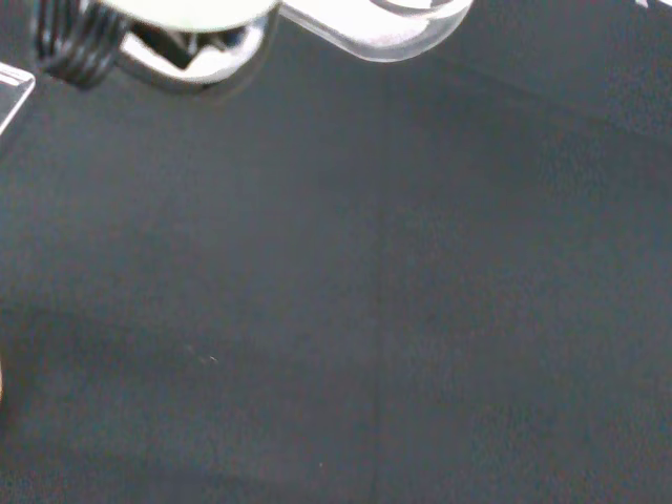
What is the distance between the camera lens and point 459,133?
1.806ft

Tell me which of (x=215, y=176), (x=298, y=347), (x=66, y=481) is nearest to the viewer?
(x=66, y=481)

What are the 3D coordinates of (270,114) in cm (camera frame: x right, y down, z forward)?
(-5.1, -10.3, 48.0)

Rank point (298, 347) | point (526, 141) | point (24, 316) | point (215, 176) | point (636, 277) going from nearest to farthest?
1. point (24, 316)
2. point (298, 347)
3. point (215, 176)
4. point (636, 277)
5. point (526, 141)

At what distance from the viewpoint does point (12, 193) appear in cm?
36.7

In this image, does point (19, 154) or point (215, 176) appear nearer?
point (19, 154)

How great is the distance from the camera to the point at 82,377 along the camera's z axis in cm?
32.3

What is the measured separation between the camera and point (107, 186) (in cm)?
39.3

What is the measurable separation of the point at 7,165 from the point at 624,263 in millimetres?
456

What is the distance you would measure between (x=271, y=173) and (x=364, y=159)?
0.081 metres

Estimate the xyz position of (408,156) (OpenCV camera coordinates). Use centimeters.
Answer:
(5.6, -7.7, 51.0)

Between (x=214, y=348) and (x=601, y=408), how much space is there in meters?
0.260

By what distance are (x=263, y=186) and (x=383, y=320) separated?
123mm

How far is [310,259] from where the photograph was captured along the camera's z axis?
0.416 m

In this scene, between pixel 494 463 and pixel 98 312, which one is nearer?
pixel 98 312

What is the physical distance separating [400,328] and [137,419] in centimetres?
16.9

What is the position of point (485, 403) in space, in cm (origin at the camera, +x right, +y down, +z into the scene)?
(9.1, 9.4, 40.1)

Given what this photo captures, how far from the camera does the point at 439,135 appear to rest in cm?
53.8

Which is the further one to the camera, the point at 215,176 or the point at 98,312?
the point at 215,176

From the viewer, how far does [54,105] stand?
0.414 meters

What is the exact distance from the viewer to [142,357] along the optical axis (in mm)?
339

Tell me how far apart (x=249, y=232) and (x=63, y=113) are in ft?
0.459

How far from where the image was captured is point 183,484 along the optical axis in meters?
0.311
